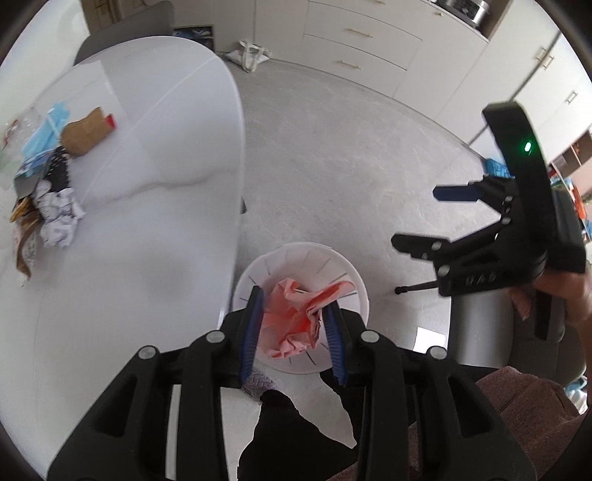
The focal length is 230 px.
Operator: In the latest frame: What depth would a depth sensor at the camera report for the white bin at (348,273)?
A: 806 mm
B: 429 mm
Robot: B
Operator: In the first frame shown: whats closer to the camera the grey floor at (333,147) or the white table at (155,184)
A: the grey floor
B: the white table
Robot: B
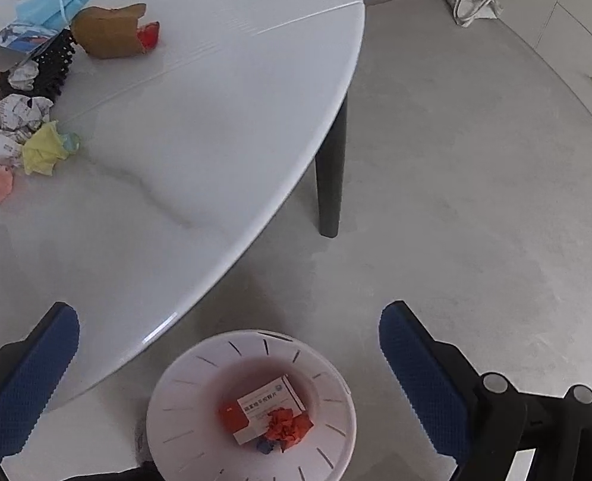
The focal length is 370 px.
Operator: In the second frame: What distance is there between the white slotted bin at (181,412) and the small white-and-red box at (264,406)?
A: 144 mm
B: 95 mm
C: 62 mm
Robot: A
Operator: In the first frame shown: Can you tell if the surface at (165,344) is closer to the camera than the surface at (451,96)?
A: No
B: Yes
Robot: B
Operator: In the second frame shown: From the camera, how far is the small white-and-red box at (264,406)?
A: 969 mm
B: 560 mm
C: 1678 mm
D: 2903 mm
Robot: B
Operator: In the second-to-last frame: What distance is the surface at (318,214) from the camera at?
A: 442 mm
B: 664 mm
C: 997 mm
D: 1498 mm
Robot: C
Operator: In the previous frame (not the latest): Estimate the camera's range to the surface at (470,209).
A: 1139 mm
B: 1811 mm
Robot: A
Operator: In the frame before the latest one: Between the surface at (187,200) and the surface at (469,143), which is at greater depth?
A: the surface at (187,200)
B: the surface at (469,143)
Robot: B
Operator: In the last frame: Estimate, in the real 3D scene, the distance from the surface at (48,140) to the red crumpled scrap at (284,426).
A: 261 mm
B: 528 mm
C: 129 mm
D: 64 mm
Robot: B
